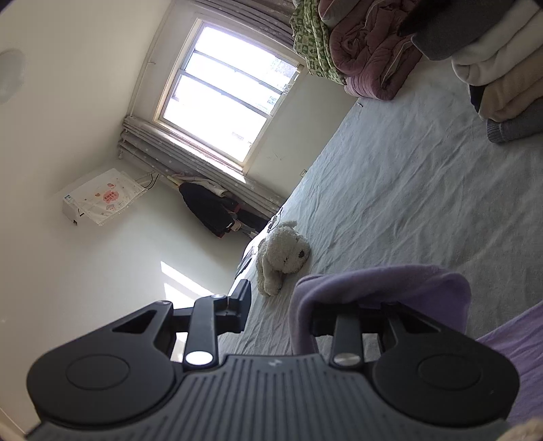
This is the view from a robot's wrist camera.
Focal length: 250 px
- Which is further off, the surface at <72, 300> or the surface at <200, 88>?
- the surface at <200, 88>
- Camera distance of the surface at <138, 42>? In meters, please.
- 1.90 m
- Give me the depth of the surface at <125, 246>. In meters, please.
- 2.11 m
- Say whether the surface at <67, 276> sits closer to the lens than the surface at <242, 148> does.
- yes
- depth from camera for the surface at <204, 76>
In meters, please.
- 2.43 m
